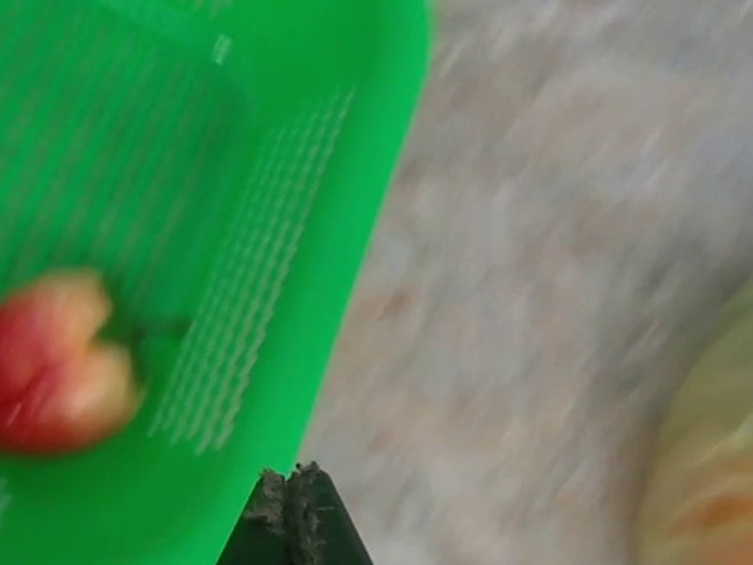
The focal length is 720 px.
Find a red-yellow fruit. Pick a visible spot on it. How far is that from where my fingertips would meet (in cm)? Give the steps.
Where the fingertips would meet: at (293, 510), depth ≈ 9.6 cm
Red-yellow fruit: at (39, 366), depth ≈ 22.7 cm
Forward = object depth - fingertip depth = 22.7 - 9.6 = 13.1 cm
Right of the fingertips ≈ -7.9 cm
Down from the fingertips ≈ 0.0 cm
Total distance = √(forward² + right² + down²) = √(13.1² + (-7.9)² + 0.0²) = 15.3 cm
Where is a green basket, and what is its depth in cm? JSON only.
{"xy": [340, 242], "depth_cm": 21.8}
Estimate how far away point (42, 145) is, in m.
0.288
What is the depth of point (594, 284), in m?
0.364
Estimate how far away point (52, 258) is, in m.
0.281
